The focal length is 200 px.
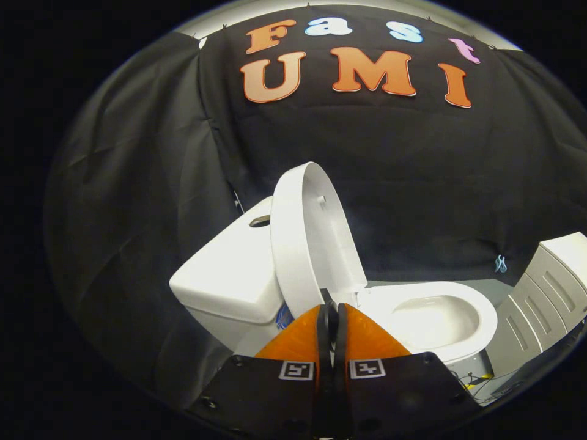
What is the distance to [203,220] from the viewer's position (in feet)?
3.09

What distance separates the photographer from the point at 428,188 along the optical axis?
824 millimetres

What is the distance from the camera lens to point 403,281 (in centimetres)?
131.3

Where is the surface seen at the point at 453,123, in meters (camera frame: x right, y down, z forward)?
(0.737, -0.563, 0.598)

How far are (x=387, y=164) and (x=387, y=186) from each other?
12.9cm

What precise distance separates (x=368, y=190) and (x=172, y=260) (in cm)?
107.0

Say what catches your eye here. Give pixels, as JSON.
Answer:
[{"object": "white toilet", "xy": [363, 305]}, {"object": "tank", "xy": [228, 275]}, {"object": "toilet lid", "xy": [309, 238]}, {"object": "white cabinet", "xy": [554, 287]}, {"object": "bowl", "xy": [438, 317]}, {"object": "small dark button", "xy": [260, 221]}]

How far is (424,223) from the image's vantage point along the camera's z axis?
0.94 m

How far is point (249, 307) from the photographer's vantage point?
170mm

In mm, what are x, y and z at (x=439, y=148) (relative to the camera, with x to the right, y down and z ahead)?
(683, -416, 694)

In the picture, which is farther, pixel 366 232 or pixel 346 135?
pixel 366 232

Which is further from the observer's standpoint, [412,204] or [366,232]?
[366,232]

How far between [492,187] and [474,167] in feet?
0.68

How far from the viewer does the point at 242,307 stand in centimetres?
17.2

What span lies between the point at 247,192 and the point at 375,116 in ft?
2.69

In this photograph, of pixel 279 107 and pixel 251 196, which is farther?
pixel 251 196

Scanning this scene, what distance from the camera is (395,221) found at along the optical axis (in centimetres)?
99.7

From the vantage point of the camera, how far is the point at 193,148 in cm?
84.1
